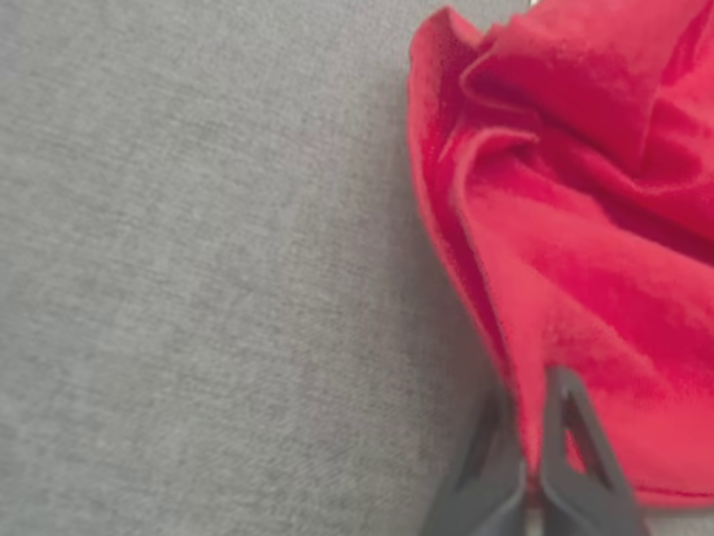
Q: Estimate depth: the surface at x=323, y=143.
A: It's 16.1 centimetres away.
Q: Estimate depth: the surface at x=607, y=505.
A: It's 6.9 centimetres away.
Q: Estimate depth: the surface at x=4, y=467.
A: It's 10.5 centimetres away.
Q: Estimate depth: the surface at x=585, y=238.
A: It's 13.8 centimetres away.
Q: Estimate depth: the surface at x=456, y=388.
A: It's 13.0 centimetres away.
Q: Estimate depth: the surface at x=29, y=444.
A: It's 10.8 centimetres away.
